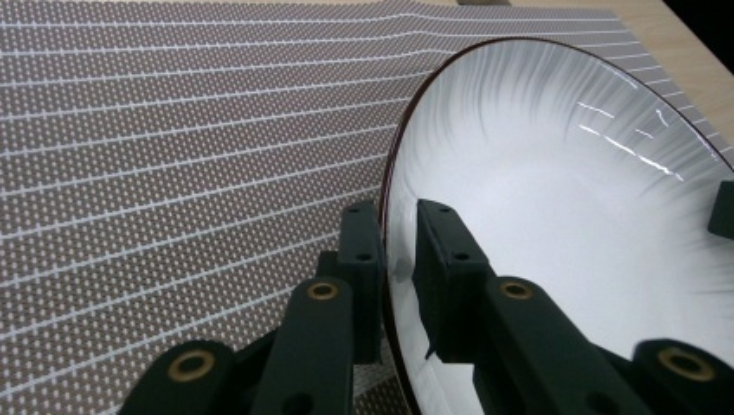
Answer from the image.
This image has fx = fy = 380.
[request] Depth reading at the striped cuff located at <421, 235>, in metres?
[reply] Not visible.
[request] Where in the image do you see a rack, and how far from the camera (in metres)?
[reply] Can't see any rack.
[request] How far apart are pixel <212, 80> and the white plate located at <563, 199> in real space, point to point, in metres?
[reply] 0.157
